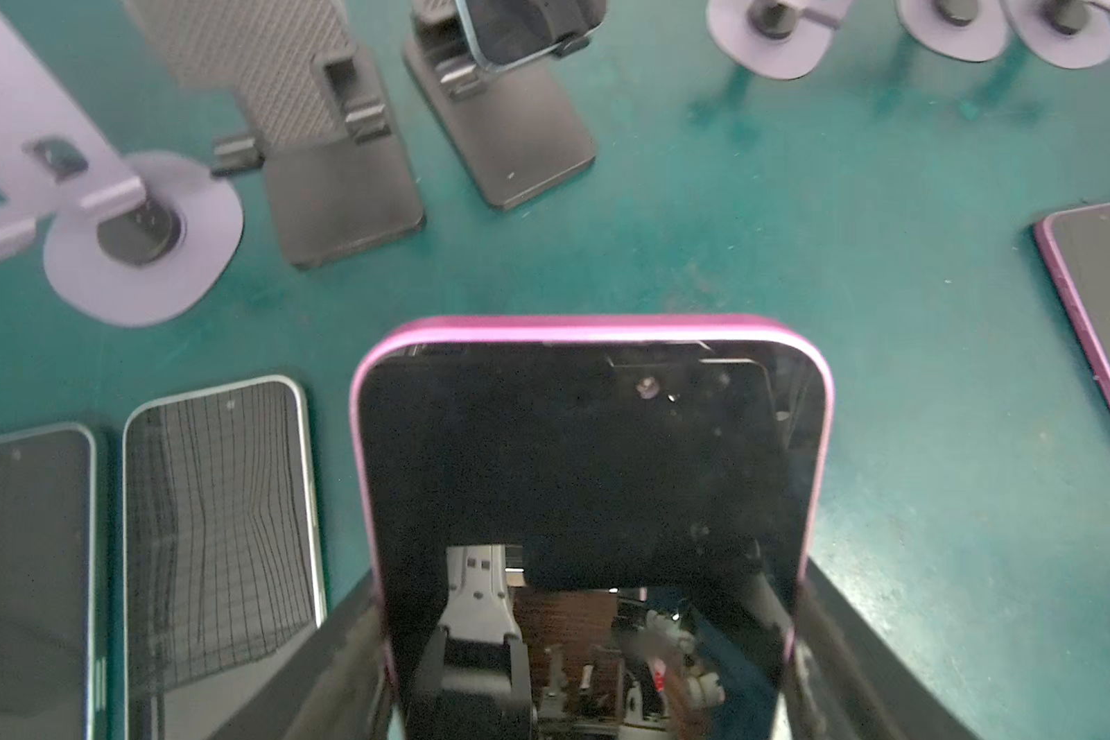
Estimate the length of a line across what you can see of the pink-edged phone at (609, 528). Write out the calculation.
Actual span: about 6.9 cm
Edges: (369, 530), (810, 527)
Span in the image = sqrt((810 - 369)^2 + (530 - 527)^2) = 441 px
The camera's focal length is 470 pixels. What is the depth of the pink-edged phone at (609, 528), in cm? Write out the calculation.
Distance = focal length * actual span / span in the image = 470 * 6.9 / 441 = 7.4 cm
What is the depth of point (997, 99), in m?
0.32
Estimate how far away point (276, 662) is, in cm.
18.8
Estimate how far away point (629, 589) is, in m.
0.08
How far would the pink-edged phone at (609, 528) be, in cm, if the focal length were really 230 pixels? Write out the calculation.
Distance = focal length * actual span / span in the image = 230 * 6.9 / 441 = 3.6 cm
